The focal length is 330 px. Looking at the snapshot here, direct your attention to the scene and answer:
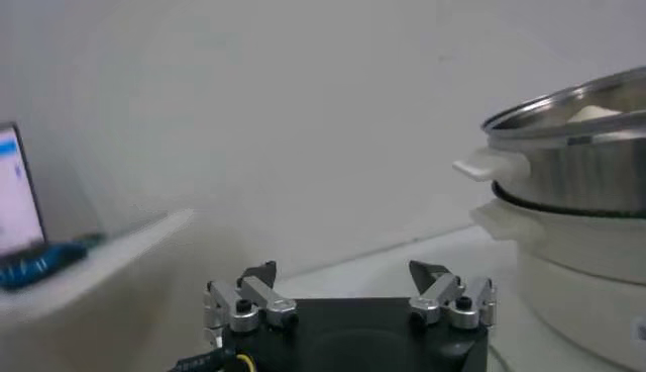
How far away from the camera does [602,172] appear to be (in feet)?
0.77

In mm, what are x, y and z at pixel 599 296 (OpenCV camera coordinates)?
(224, 85, 267)

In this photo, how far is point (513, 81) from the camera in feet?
1.98

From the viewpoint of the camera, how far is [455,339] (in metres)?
0.14

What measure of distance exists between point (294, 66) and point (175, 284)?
520 mm

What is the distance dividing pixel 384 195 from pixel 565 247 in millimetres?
394

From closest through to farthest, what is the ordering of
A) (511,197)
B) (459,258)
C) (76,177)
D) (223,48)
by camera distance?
(511,197), (459,258), (223,48), (76,177)

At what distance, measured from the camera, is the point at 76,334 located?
29.57 inches

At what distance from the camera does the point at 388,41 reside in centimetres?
59.7

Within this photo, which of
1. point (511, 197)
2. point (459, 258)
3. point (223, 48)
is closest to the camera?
point (511, 197)

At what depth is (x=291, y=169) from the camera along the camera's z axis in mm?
662

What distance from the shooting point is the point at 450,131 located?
2.066ft

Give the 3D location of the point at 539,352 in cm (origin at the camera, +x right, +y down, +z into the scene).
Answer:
(21.3, 15.8, 32.4)

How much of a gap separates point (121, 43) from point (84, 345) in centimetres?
66.5

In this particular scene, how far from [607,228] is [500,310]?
7.64 inches

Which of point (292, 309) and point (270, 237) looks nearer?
point (292, 309)

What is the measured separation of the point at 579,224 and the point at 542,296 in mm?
108

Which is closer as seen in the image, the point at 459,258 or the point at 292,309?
the point at 292,309

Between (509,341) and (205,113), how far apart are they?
0.61 meters

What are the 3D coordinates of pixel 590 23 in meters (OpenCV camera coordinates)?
(0.460, -0.287, 0.567)

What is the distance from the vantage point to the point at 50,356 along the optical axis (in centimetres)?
76.5

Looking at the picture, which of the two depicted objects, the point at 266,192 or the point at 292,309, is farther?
the point at 266,192

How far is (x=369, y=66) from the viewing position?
2.009ft
